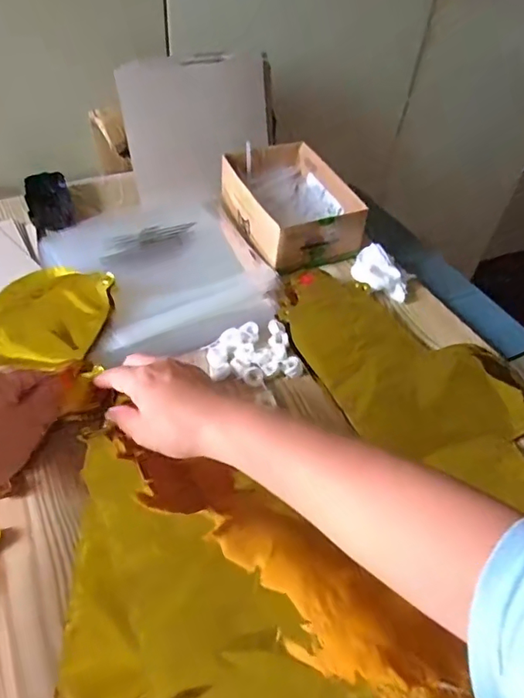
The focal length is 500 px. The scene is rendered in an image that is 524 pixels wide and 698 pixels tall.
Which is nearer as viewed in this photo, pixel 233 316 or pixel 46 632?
pixel 46 632

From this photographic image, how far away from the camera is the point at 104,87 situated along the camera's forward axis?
0.707 meters

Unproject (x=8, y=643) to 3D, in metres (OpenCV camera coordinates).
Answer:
(-0.170, 0.198, 0.335)

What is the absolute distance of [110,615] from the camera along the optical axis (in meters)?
0.352

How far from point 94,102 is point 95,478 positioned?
54.7cm

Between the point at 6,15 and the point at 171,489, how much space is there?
1.966 feet

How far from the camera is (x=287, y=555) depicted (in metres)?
0.386

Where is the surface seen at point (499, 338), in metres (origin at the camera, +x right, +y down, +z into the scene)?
(0.315, -0.014, 0.661)

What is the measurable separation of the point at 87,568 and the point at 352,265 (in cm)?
44.9

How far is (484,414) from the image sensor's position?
0.504 m

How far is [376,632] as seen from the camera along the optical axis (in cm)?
35.6

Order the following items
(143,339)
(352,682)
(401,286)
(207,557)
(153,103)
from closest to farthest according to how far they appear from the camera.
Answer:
(352,682) → (207,557) → (143,339) → (401,286) → (153,103)

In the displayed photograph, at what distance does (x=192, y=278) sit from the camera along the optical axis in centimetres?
58.0

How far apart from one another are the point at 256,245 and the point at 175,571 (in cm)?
39.6

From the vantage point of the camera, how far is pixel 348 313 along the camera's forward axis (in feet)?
1.776

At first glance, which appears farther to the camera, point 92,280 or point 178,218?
point 178,218

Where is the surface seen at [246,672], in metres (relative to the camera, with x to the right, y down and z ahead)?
(-0.010, 0.219, 0.338)

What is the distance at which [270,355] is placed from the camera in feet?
1.687

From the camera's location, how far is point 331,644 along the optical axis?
13.84 inches

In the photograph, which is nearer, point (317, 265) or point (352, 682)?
point (352, 682)

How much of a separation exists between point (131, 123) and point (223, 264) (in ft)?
0.815

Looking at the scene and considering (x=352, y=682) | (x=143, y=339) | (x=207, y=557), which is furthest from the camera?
(x=143, y=339)

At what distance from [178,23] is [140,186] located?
0.222 m
